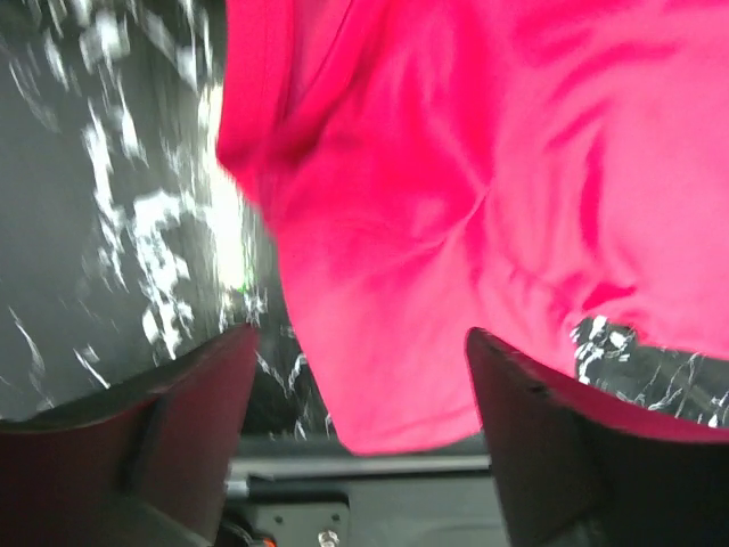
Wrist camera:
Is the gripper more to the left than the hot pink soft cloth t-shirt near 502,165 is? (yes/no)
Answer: Yes.
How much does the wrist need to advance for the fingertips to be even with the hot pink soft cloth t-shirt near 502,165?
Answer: Around 106 millimeters to go.
